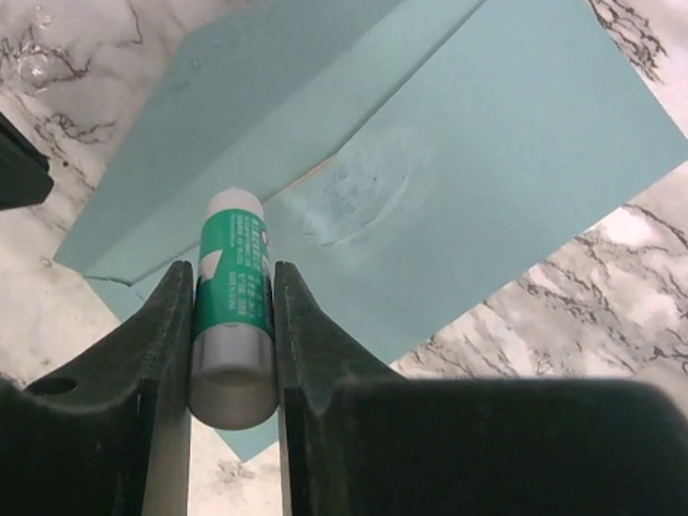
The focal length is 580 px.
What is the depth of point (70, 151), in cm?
24.1
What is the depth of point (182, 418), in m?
0.083
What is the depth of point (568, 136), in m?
0.212
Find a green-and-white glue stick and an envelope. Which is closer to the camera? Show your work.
Green-and-white glue stick: pixel (233, 383), depth ~ 11.3 cm
Envelope: pixel (431, 116), depth ~ 21.8 cm
Comparison: 11.3 < 21.8
Closer: green-and-white glue stick
